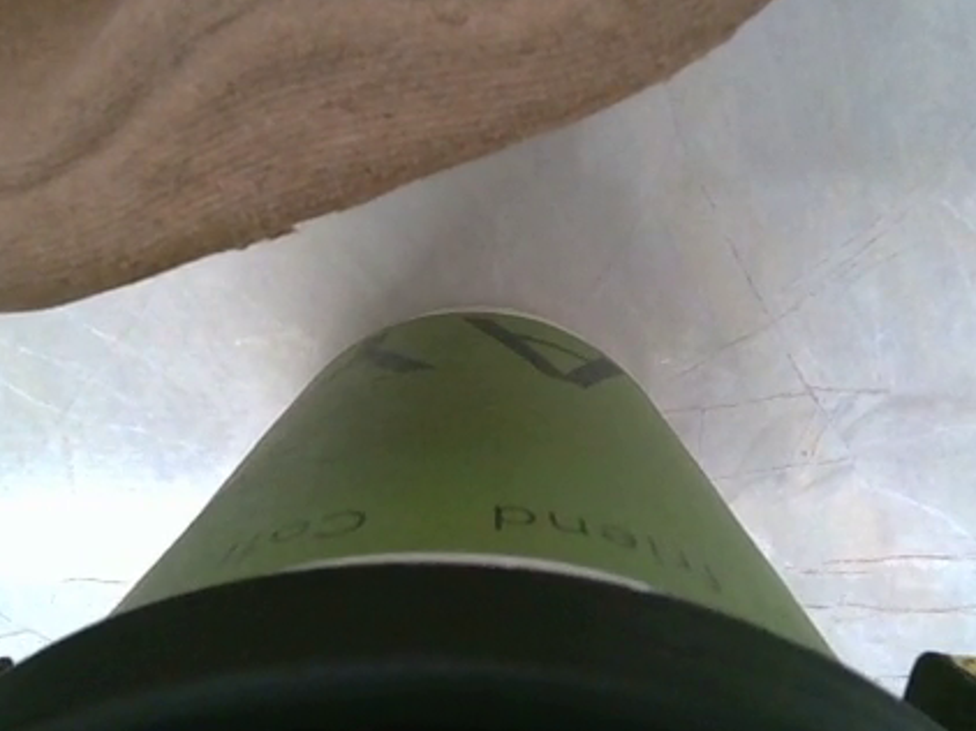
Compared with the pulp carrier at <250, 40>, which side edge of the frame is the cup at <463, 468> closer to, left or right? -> Right
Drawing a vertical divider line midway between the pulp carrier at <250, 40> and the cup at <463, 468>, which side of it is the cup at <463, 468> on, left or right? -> Right
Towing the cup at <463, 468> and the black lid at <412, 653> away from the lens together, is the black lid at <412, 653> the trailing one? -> Yes
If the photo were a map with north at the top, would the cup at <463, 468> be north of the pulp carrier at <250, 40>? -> No
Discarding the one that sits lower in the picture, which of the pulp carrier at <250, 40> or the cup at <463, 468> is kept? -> The pulp carrier
